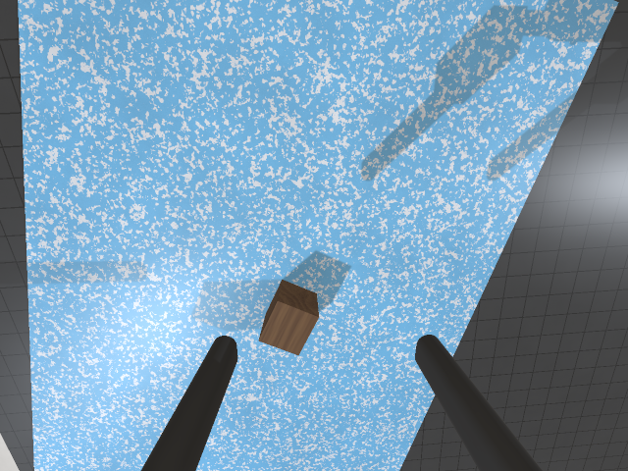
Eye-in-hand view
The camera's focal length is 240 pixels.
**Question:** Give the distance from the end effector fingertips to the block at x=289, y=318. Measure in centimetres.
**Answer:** Close to 8 cm.

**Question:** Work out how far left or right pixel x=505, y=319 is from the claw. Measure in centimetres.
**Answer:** Roughly 20 cm right.

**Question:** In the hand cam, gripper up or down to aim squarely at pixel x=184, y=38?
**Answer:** Up.

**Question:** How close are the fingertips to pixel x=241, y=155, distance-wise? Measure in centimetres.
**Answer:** Looks like 16 cm.

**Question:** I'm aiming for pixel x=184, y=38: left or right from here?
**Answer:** Easy: left.

